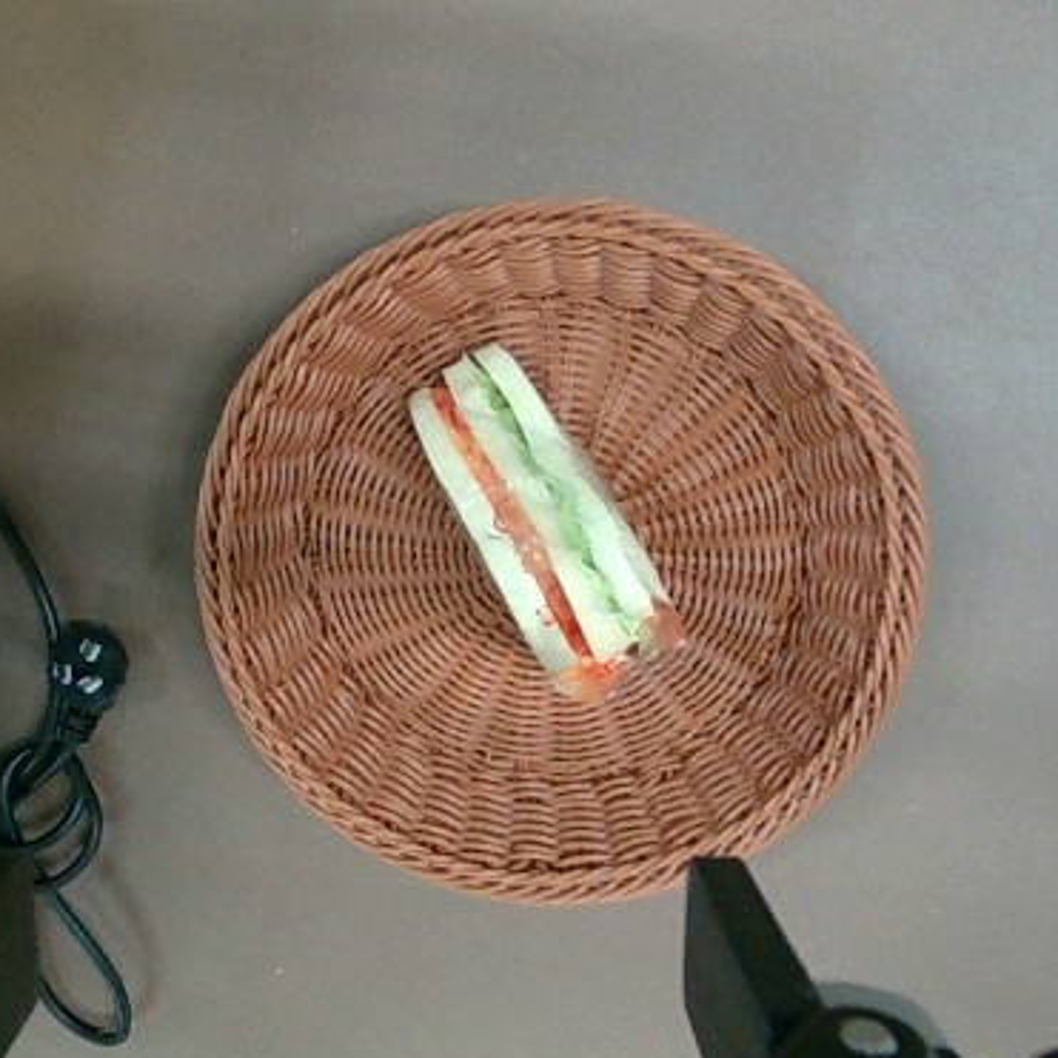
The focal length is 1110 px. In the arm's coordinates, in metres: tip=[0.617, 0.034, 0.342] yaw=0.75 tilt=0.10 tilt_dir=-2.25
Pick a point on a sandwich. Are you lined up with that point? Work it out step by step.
Sandwich: at (574, 574)
Where the gripper would land: (483, 539)
Gap right in the picture: about 0.033 m
Gap up in the picture: about -0.009 m
Picture right, in the arm's axes = (cos(yaw), sin(yaw)) = (cos(0.75), sin(0.75)) = (0.732, 0.682)
Picture up, in the arm's axes = (-sin(yaw), cos(yaw)) = (-0.682, 0.732)
Move = gap right * picture right + gap up * picture up = 0.033 * (0.732, 0.682) + (-0.009) * (-0.682, 0.732) = (0.030, 0.016) m
Goal = tip + move = (0.617, 0.034) + (0.030, 0.016) = (0.647, 0.050) m
Length of the move = sqrt(0.030^2 + 0.016^2) = 0.034 m
Lined up (within 0.02 m)? 0.034 >= 0.02, so no
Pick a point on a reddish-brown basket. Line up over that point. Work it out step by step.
Reddish-brown basket: at (740, 423)
Where the gripper would land: (483, 539)
Gap right in the picture: about 0.103 m
Gap up in the picture: about 0.035 m
Picture right, in the arm's axes = (cos(yaw), sin(yaw)) = (cos(0.75), sin(0.75)) = (0.732, 0.682)
Picture up, in the arm's axes = (-sin(yaw), cos(yaw)) = (-0.682, 0.732)
Move = gap right * picture right + gap up * picture up = 0.103 * (0.732, 0.682) + 0.035 * (-0.682, 0.732) = (0.052, 0.096) m
Goal = tip + move = (0.617, 0.034) + (0.052, 0.096) = (0.669, 0.130) m
Length of the move = sqrt(0.052^2 + 0.096^2) = 0.109 m
Lined up to begin with (within 0.02 m)? 0.109 >= 0.02, so no
